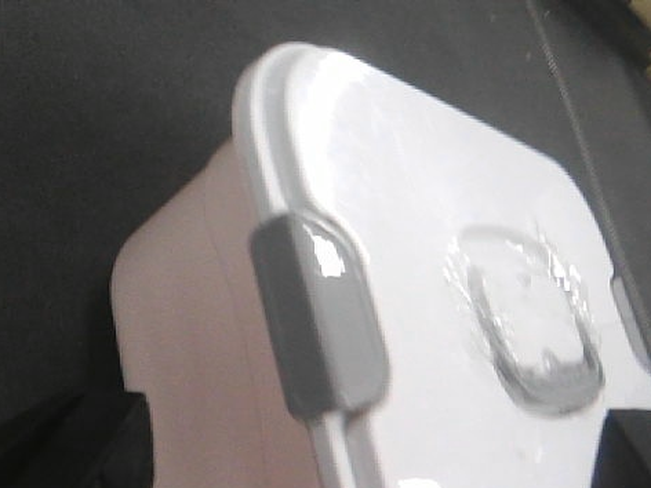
Compare the depth of the grey latch and the white bin; which is closer to the camera?
1) the white bin
2) the grey latch
=> 2) the grey latch
The grey latch — how long is it?
1) 6.5cm
2) 11.6cm
=> 1) 6.5cm
How wide does the hand have to open to take the grey latch?
1) 10.0cm
2) 5.8cm
3) 17.1cm
4) 3.4cm
=> 4) 3.4cm
how far away is the white bin @ (x=454, y=361) from the grey latch @ (x=328, y=345)
1) 6.1cm
2) 2.1cm
3) 1.2cm
4) 3.6cm
=> 1) 6.1cm
